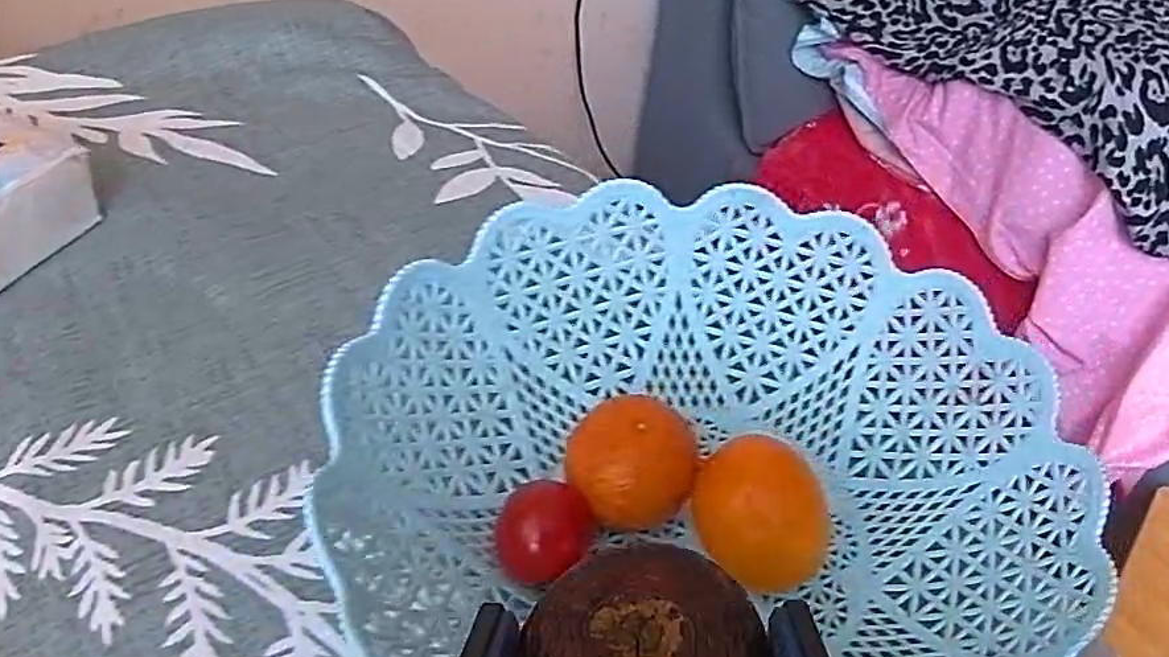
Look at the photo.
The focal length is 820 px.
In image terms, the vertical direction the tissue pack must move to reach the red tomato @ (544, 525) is down.
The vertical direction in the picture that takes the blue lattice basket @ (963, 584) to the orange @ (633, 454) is up.
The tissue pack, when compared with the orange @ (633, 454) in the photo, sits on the left.
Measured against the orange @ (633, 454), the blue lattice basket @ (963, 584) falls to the right in the image.
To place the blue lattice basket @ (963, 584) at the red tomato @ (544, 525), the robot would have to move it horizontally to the left in the image.
